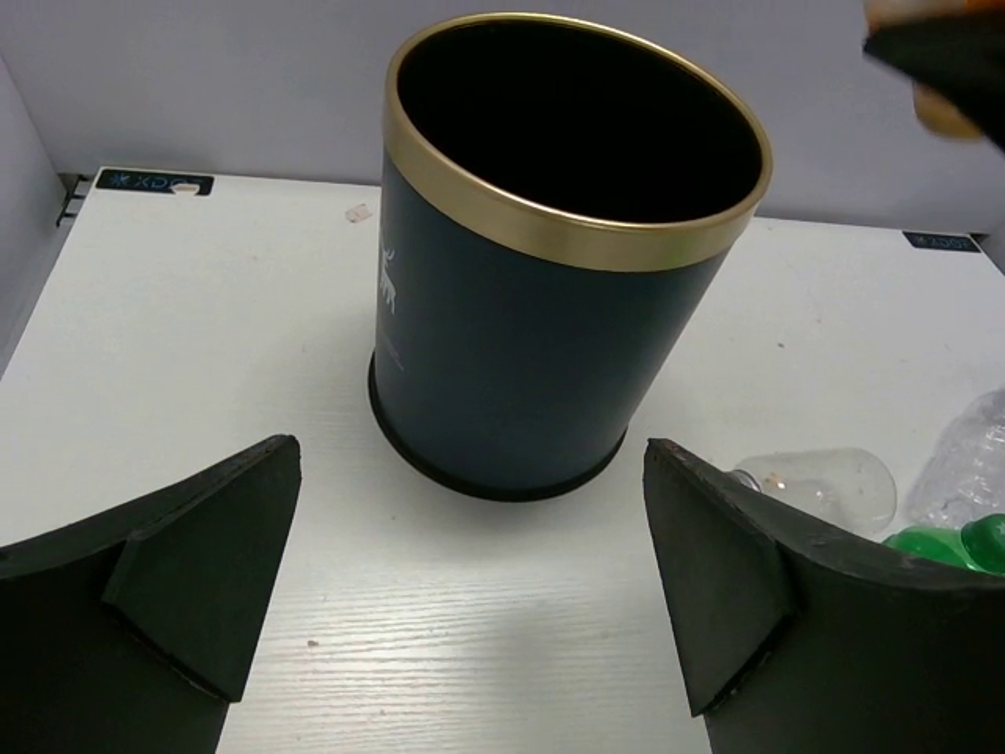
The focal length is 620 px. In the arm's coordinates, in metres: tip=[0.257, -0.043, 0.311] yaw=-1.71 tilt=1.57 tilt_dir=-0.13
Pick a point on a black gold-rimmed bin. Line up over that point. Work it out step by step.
Black gold-rimmed bin: at (577, 176)
Going straight down, the gripper lands at: (391, 714)
Gap right in the image ~ 0.092 m
Gap up in the image ~ 0.344 m
Image right, in the arm's axes = (cos(yaw), sin(yaw)) = (cos(-1.71), sin(-1.71)) = (-0.139, -0.990)
Image up, in the arm's axes = (-sin(yaw), cos(yaw)) = (0.990, -0.139)
Move = gap right * image right + gap up * image up = 0.092 * (-0.139, -0.990) + 0.344 * (0.990, -0.139) = (0.328, -0.139) m
Target = tip + move = (0.257, -0.043) + (0.328, -0.139) = (0.585, -0.182) m
Distance to move = sqrt(0.328**2 + (-0.139)**2) = 0.356 m
Lined up to begin with (within 0.02 m)? 0.356 >= 0.02, so no
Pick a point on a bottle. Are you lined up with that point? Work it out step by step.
Bottle: at (975, 549)
Going straight down, the gripper lands at: (391, 714)
Gap right in the image ~ 0.317 m
Gap up in the image ~ 0.071 m
Image right, in the arm's axes = (cos(yaw), sin(yaw)) = (cos(-1.71), sin(-1.71)) = (-0.139, -0.990)
Image up, in the arm's axes = (-sin(yaw), cos(yaw)) = (0.990, -0.139)
Move = gap right * image right + gap up * image up = 0.317 * (-0.139, -0.990) + 0.071 * (0.990, -0.139) = (0.026, -0.324) m
Target = tip + move = (0.257, -0.043) + (0.026, -0.324) = (0.283, -0.367) m
Distance to move = sqrt(0.026**2 + (-0.324)**2) = 0.325 m
Lined up (within 0.02 m)? 0.325 >= 0.02, so no
